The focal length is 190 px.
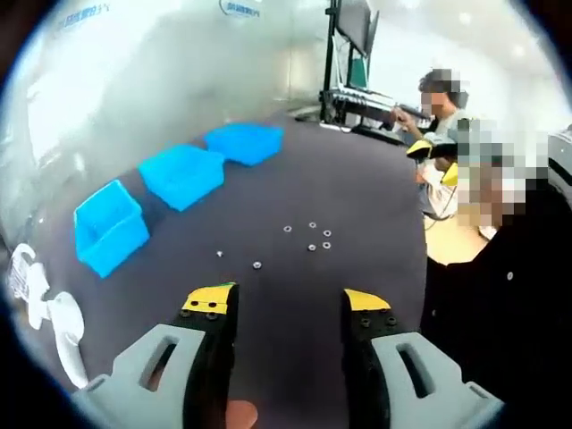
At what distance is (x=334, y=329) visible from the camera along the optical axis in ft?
0.493

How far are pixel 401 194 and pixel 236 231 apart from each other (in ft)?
1.040

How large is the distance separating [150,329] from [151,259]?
96mm

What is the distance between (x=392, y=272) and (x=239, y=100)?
0.809 m

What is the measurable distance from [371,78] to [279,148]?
377.3 cm

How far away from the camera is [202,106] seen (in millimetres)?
556

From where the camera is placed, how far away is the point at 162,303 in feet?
0.490

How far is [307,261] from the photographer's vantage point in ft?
0.702

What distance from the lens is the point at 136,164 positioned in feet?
1.373

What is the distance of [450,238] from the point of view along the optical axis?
1.106 m

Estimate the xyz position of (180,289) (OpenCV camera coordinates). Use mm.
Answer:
(-122, 90, 168)

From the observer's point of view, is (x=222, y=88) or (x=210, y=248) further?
(x=222, y=88)

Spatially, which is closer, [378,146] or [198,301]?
[198,301]

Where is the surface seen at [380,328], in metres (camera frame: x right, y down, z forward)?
(0.039, 0.053, 0.064)

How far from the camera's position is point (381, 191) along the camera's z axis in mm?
340

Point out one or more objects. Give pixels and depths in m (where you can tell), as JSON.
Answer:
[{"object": "monitor", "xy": [353, 36]}, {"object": "dark table", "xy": [357, 197], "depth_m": 0.318}]

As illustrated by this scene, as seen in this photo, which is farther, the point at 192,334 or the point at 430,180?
the point at 430,180

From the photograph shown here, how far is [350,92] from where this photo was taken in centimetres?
65.5
